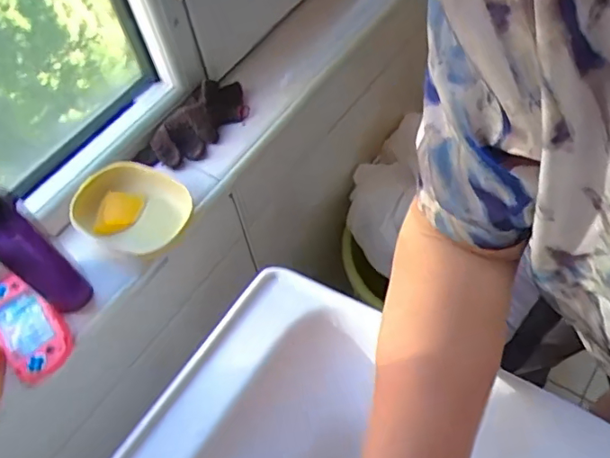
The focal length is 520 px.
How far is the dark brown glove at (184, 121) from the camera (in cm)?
70.8
